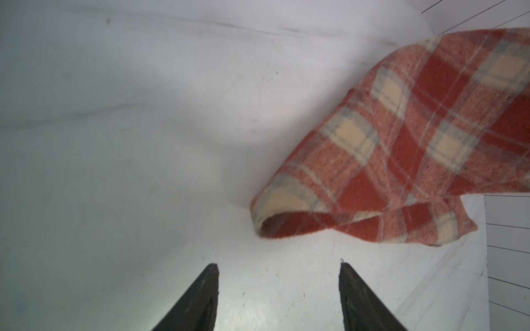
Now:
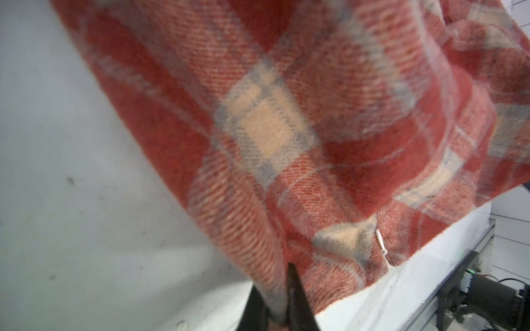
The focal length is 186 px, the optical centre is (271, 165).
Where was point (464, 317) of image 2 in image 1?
out of view
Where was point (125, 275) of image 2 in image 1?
out of view
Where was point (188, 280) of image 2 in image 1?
out of view
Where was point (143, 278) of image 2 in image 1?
out of view
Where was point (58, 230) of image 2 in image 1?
out of view
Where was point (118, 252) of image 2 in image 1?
out of view
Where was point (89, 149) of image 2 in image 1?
out of view
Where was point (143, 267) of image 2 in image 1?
out of view
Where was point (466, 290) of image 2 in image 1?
out of view
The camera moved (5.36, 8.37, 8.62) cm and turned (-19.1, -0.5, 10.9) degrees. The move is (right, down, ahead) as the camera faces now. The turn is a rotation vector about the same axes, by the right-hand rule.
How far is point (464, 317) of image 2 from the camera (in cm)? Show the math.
Match in image 1: out of view, so can't triangulate
Depth by eye ~ 32.6 cm
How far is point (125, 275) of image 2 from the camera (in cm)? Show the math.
Match in image 1: out of view, so can't triangulate
Depth by eye ~ 7.5 cm
